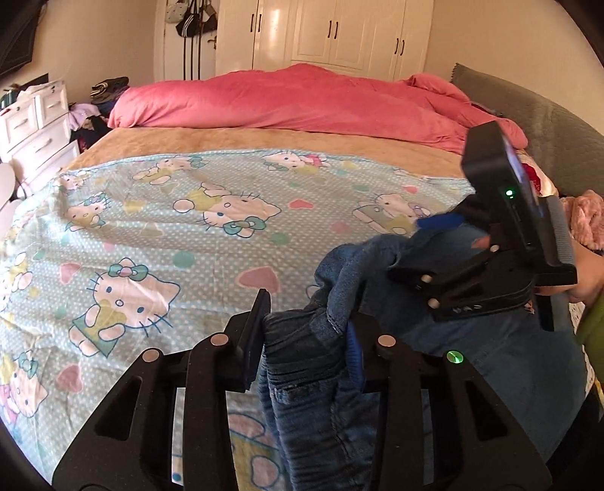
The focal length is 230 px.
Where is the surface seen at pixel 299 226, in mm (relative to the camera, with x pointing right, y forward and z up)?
(-3, 266, 17)

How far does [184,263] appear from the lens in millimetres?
204

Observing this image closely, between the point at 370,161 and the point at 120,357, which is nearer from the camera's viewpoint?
the point at 120,357

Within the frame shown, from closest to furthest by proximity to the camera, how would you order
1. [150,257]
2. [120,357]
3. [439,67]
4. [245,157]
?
[120,357] < [150,257] < [245,157] < [439,67]

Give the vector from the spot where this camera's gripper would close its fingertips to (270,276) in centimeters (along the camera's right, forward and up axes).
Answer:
(-2.8, 8.0, 0.2)

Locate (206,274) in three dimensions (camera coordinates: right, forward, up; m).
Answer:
(-0.087, 0.199, -0.031)

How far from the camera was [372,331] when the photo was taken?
81 millimetres

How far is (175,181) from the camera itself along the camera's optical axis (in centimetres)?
30.3

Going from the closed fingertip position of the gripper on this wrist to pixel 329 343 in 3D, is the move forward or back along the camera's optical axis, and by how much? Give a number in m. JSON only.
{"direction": "back", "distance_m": 0.032}

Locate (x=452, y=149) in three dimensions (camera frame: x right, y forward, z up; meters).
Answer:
(0.573, 0.698, 0.348)

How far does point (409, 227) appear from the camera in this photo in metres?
0.29

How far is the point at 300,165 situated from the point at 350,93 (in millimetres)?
400

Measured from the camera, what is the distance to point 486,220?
0.16 meters

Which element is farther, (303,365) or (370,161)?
(370,161)

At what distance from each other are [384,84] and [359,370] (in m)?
1.19

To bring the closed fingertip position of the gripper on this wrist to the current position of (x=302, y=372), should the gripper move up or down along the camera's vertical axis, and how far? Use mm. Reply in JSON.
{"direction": "down", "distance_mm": 25}

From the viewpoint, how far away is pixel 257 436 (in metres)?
0.11

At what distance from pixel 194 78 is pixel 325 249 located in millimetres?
3236

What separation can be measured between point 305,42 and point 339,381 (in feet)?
8.95

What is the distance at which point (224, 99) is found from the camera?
1.574 ft

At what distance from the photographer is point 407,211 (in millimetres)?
320

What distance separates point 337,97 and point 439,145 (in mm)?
415

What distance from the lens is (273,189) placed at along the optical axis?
1.038ft

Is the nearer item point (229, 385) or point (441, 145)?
point (229, 385)

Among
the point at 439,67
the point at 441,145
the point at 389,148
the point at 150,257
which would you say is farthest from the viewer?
the point at 439,67

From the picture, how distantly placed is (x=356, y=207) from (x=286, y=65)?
8.064ft

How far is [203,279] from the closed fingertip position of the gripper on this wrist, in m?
0.11
